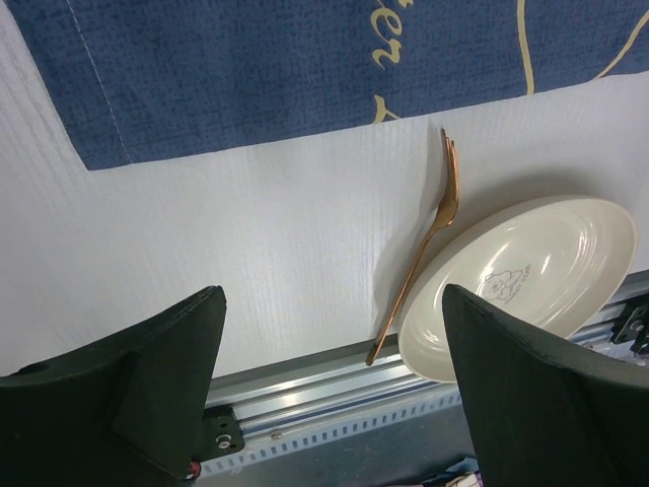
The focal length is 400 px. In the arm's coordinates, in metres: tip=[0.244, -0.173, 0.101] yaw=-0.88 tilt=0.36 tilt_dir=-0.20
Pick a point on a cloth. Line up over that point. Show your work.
Cloth: at (152, 80)
Where the gripper would land: (288, 185)
Gap right in the picture ≈ -0.054 m
Gap up in the picture ≈ 0.062 m
Picture right, in the arm's axes = (cos(yaw), sin(yaw)) = (cos(-0.88), sin(-0.88)) = (0.637, -0.771)
Picture up, in the arm's axes = (-sin(yaw), cos(yaw)) = (0.771, 0.637)
Move = gap right × picture right + gap up × picture up = -0.054 × (0.637, -0.771) + 0.062 × (0.771, 0.637) = (0.013, 0.081) m
Goal = tip + move = (0.244, -0.173) + (0.013, 0.081) = (0.257, -0.092) m
Distance to move = √(0.013² + 0.081²) = 0.082 m
Already lined up (within 0.02 m)? 0.082 ≥ 0.02, so no
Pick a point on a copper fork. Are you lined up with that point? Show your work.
Copper fork: at (447, 210)
Where the gripper would land: (288, 185)
Gap right in the picture ≈ 0.094 m
Gap up in the picture ≈ -0.026 m
Picture right, in the arm's axes = (cos(yaw), sin(yaw)) = (cos(-0.88), sin(-0.88)) = (0.637, -0.771)
Picture up, in the arm's axes = (-sin(yaw), cos(yaw)) = (0.771, 0.637)
Move = gap right × picture right + gap up × picture up = 0.094 × (0.637, -0.771) + (-0.026) × (0.771, 0.637) = (0.040, -0.089) m
Goal = tip + move = (0.244, -0.173) + (0.040, -0.089) = (0.284, -0.262) m
Distance to move = √(0.040² + (-0.089)²) = 0.098 m
Lined up (within 0.02 m)? 0.098 ≥ 0.02, so no
